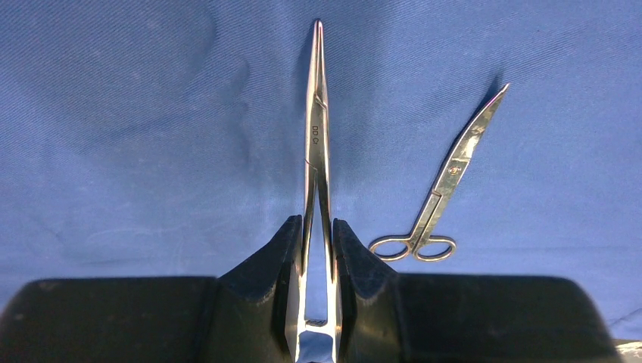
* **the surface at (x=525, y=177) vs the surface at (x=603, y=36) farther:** surface at (x=525, y=177)
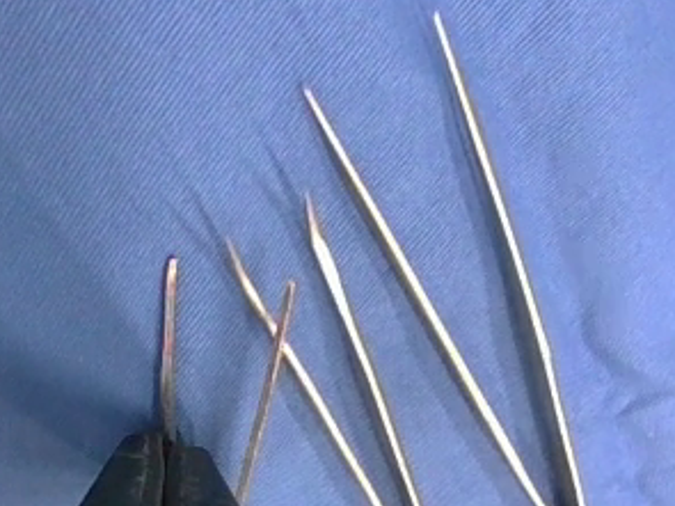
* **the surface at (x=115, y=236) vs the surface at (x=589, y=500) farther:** surface at (x=589, y=500)
